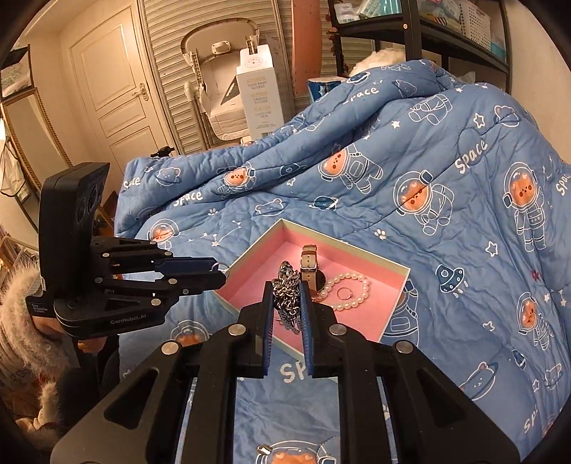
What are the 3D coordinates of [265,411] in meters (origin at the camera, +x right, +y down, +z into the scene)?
(-0.021, 0.195, 0.176)

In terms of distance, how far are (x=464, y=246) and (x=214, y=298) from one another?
1.260ft

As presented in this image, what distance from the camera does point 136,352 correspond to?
224 millimetres

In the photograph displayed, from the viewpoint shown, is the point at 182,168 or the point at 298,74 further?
the point at 298,74

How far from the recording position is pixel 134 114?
1.544 meters

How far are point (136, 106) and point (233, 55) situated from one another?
1224 millimetres

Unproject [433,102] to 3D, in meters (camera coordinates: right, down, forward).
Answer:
(0.225, -0.193, 0.234)

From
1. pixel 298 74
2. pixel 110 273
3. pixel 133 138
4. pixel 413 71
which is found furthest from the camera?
pixel 133 138

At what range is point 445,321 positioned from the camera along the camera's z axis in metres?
0.209

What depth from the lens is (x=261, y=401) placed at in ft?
0.608

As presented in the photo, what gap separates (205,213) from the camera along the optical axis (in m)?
0.423

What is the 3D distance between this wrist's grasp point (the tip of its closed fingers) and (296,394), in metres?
0.152

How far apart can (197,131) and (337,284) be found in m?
1.312

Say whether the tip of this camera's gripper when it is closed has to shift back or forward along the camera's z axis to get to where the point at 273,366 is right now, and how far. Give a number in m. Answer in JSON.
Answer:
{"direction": "forward", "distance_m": 0.086}

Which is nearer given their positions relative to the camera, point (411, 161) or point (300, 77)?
point (411, 161)

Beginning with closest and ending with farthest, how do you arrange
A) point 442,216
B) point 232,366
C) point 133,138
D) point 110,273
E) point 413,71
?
point 232,366 < point 110,273 < point 442,216 < point 413,71 < point 133,138

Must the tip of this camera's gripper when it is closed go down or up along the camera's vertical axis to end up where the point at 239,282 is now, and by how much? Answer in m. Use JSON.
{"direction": "down", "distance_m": 0.036}

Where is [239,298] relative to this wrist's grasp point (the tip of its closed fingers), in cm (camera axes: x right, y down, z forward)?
(-6.5, 5.8, 16.2)

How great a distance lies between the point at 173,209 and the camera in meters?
0.412

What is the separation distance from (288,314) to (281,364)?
13.5 cm

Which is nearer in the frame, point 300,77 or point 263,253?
point 263,253

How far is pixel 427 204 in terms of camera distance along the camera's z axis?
0.916 feet

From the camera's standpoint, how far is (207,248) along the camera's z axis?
0.358m

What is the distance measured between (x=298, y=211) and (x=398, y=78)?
1.162 ft

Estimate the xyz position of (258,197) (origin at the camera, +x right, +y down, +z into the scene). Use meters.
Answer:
(-0.054, -0.067, 0.440)

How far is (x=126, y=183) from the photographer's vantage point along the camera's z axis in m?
0.409

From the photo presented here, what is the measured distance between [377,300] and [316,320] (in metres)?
0.208
